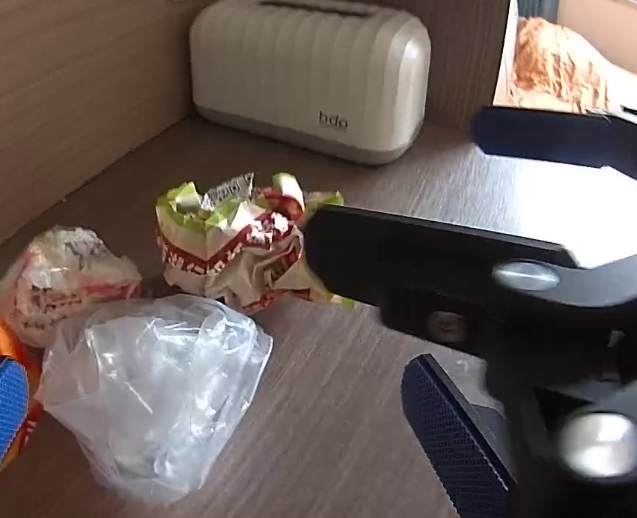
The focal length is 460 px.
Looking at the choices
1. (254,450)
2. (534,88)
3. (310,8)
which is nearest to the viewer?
(254,450)

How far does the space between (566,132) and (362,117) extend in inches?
6.87

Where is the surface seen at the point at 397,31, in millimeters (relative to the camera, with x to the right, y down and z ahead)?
(59, -146, 275)

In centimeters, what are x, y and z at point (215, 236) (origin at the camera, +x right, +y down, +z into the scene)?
(-3.8, -0.8, 16.8)

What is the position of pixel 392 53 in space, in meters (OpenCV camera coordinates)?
(0.051, -0.125, 0.265)

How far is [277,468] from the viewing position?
161 millimetres

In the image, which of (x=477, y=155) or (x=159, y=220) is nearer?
(x=159, y=220)

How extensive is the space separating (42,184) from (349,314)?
0.199 m

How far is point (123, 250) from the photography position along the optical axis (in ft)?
0.781

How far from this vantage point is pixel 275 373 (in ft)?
0.630

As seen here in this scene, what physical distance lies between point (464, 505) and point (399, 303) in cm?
4.5

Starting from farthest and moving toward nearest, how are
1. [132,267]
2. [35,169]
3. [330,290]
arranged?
[35,169] → [132,267] → [330,290]

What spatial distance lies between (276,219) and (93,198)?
0.508ft

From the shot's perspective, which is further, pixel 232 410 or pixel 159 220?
pixel 159 220

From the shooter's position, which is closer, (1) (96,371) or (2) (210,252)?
(1) (96,371)

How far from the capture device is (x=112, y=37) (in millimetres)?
251

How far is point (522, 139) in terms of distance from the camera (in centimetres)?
14.7

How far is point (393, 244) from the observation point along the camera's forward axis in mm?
81

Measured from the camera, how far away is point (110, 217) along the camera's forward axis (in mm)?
258

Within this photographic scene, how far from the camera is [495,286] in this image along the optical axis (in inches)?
2.44

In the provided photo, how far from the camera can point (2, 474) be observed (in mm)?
136

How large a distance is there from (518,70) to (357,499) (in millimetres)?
1472

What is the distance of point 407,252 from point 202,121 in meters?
0.311
